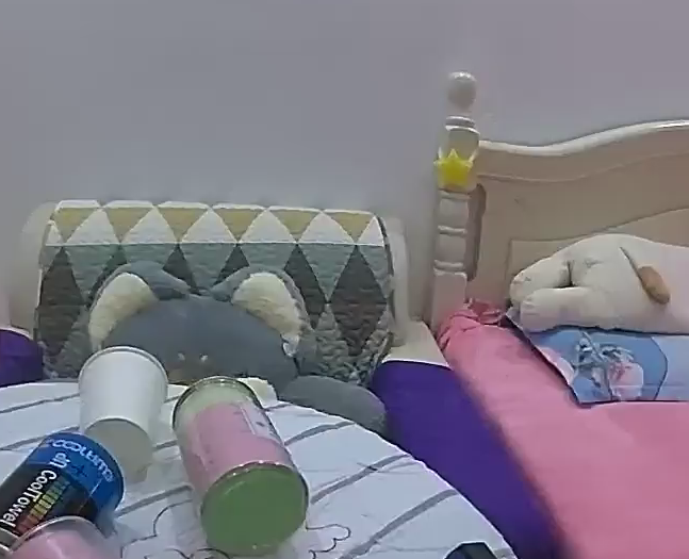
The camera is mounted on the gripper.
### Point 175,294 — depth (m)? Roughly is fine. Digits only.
1.1

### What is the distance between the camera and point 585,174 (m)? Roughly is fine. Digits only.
1.3

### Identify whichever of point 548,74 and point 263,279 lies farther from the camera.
point 548,74

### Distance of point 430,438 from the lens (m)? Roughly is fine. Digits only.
0.9

